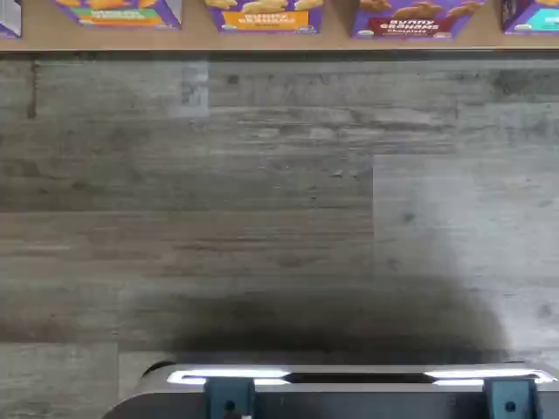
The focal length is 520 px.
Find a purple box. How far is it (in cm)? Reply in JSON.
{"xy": [381, 19], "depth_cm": 64.8}
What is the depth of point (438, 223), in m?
0.791
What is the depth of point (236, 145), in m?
0.797
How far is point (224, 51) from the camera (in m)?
0.738
